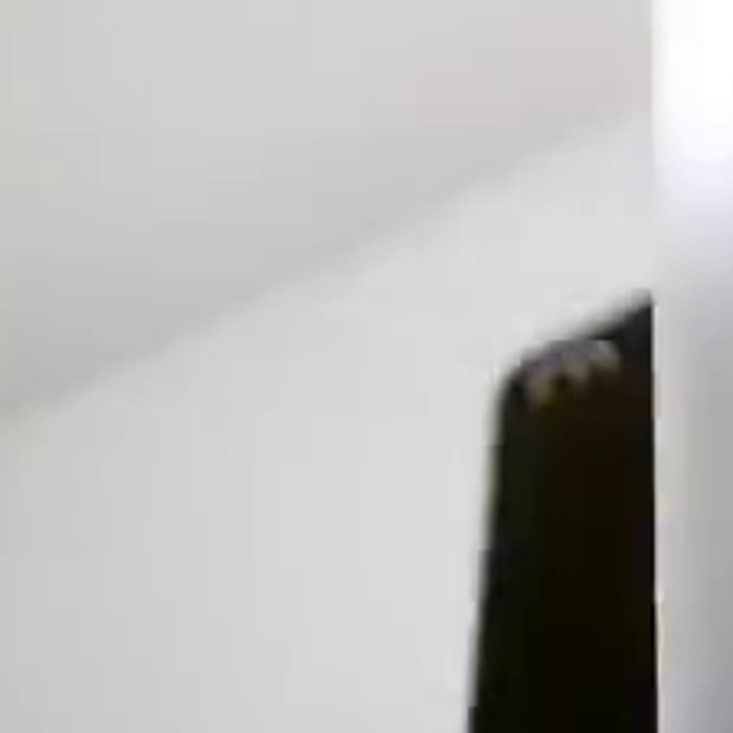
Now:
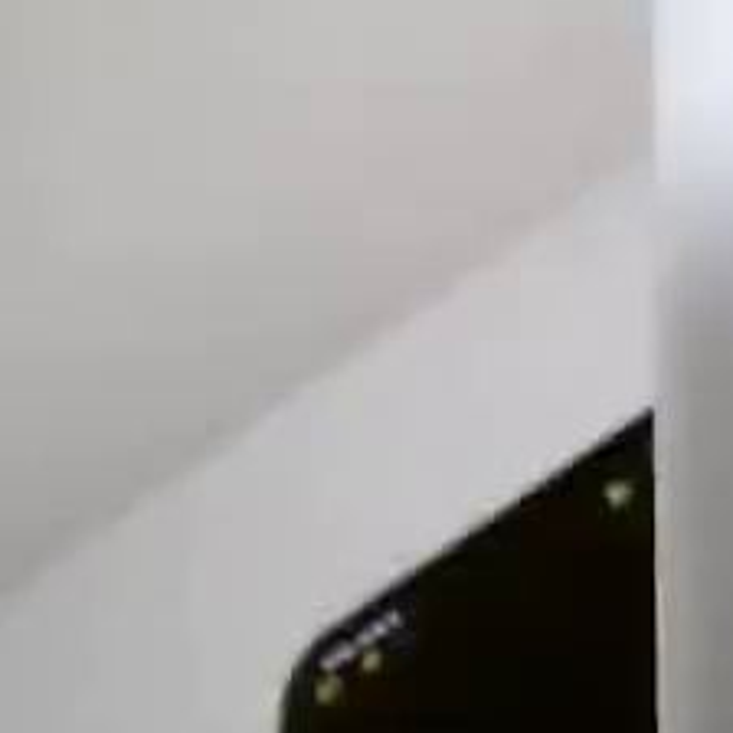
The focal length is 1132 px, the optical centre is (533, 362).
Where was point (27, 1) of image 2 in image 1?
out of view
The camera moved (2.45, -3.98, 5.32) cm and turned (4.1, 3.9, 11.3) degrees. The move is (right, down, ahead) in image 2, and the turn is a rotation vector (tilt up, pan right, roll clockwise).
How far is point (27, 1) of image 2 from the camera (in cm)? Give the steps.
In image 1: out of view, so can't triangulate
Depth ≈ 30.8 cm
